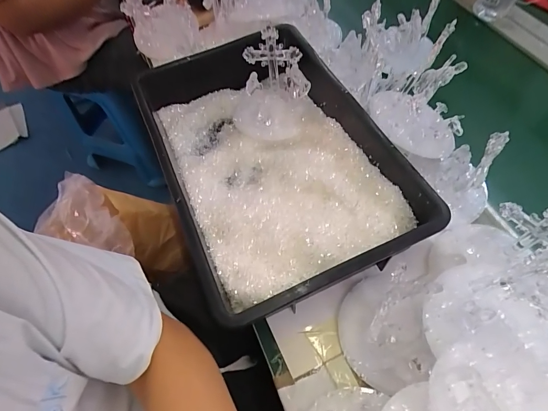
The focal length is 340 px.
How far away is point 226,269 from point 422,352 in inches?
9.15

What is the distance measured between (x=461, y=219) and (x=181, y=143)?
0.420m

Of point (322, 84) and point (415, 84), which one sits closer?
point (415, 84)

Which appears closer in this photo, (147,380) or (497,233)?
(147,380)

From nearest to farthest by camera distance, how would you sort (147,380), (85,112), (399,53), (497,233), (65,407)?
1. (65,407)
2. (147,380)
3. (497,233)
4. (399,53)
5. (85,112)

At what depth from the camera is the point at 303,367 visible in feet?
1.261

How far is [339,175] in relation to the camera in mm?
455

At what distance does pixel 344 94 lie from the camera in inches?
18.44

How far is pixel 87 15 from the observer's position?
90.5 centimetres

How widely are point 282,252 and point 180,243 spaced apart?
0.342m

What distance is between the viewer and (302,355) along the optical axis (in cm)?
39.1

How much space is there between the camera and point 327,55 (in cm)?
64.5

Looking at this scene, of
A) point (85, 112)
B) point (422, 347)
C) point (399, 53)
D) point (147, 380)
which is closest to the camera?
point (147, 380)

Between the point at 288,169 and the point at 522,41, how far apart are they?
53.5 centimetres

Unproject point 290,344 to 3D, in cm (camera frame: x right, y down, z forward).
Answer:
(1.9, 16.2, 39.9)

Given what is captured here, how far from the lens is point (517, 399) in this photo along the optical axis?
0.832ft

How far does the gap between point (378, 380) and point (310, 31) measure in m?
0.552

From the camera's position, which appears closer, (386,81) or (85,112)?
(386,81)

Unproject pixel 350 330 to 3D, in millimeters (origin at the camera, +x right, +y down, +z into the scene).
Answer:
(88, 145, 394)

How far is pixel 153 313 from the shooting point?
314mm

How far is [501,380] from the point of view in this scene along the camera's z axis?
270 millimetres

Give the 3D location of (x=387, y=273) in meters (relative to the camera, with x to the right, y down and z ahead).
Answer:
(0.142, 0.085, 0.424)

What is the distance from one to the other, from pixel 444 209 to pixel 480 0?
1.757 ft
